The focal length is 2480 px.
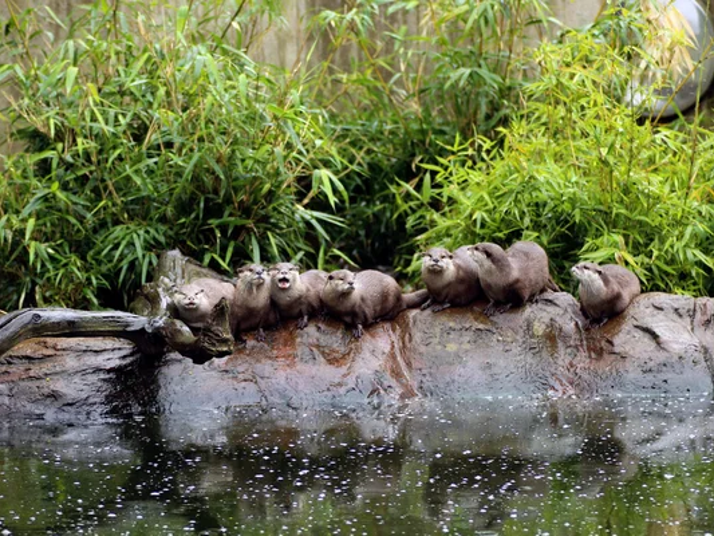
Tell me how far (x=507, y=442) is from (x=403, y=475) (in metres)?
0.98

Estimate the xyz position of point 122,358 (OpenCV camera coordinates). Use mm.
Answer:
(-1043, 402, 11051)

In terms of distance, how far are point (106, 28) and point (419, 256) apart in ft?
8.33

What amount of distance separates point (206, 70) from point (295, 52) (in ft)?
12.6

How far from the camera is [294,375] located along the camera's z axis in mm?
11142

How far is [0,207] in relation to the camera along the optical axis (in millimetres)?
13875

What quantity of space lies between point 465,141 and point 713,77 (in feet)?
7.94

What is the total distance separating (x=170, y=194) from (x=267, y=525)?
258 inches

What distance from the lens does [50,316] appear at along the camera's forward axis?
10240 mm

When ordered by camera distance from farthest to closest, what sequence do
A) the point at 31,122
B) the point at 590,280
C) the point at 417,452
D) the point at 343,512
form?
the point at 31,122
the point at 590,280
the point at 417,452
the point at 343,512

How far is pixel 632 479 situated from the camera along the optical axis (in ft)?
27.9

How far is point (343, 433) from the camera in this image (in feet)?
32.9

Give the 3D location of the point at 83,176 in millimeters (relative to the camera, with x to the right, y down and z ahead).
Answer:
(-1553, -521, 14108)

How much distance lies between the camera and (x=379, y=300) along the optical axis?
1173 cm

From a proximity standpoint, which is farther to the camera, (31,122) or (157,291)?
(31,122)

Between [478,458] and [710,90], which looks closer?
[478,458]

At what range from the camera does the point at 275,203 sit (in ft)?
46.0

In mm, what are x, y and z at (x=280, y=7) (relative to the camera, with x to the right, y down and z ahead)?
(-463, -1581, 15064)

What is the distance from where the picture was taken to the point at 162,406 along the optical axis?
35.8 ft

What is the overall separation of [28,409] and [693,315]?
3.18 meters

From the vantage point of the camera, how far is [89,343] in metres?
11.2

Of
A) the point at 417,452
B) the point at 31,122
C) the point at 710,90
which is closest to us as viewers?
the point at 417,452

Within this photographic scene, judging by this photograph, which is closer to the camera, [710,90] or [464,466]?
[464,466]
